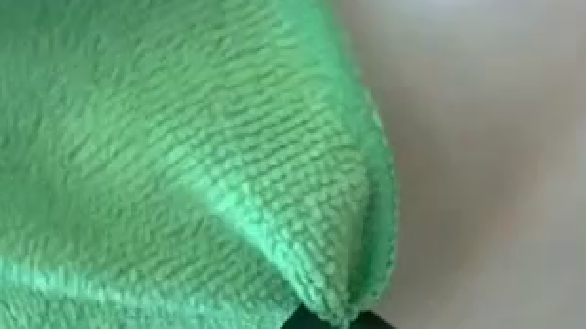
From the camera, how far is the point at x=558, y=193 in cm? Answer in a sentence.
From the lens, the point at x=558, y=193 is about 12.0 cm away.

How far do you reckon the point at x=488, y=35 is from the point at x=198, y=135 in cm? Answer in a sentence.
Measured in 3D, the distance from the point at x=488, y=35 to the point at x=198, y=135 is 5.3 cm.

Tell me the distance between the camera and the point at x=488, y=35. I need it in cm. Answer in a sentence.
From the look of it, the point at x=488, y=35 is 10.9 cm from the camera.

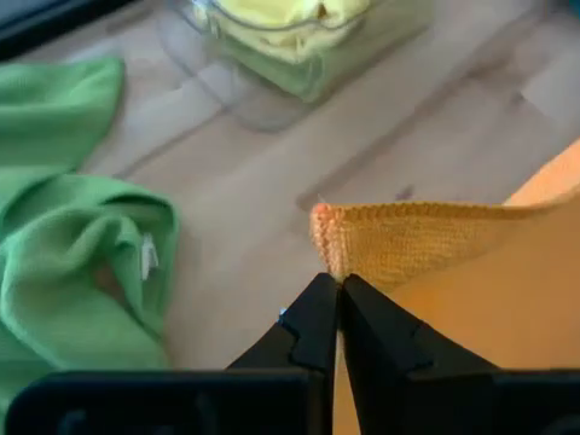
From the camera, how far is the point at x=266, y=179 in cm? Answer in a sentence.
From the lens, the point at x=266, y=179 is about 28.3 cm away.

How far do you reckon the point at x=127, y=311 is from the point at x=228, y=346 in cm? Answer in a sentence.
Measured in 3D, the distance from the point at x=127, y=311 to the point at x=228, y=346 is 6.2 cm.

Tell me the distance between the camera and the point at x=127, y=311. I need it in cm. Answer in a sentence.
From the look of it, the point at x=127, y=311 is 22.6 cm from the camera.

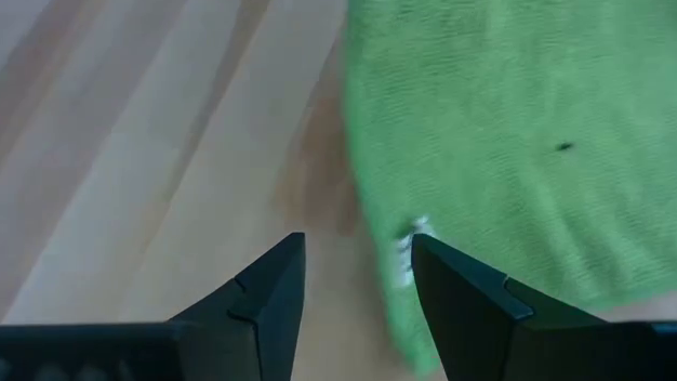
From the camera, how far is the point at x=132, y=108 in cm? Answer in a sentence.
From the lens, the point at x=132, y=108 is about 17.9 cm away.

How far do you reckon the point at x=377, y=311 is from the point at x=125, y=277 in cm? Answer in a sentence.
Measured in 3D, the distance from the point at x=377, y=311 to the point at x=125, y=277 is 11.3 cm.

Tell me the distance between the camera and the point at x=631, y=140. I need it in cm. Answer in a sentence.
From the look of it, the point at x=631, y=140 is 16.8 cm from the camera.

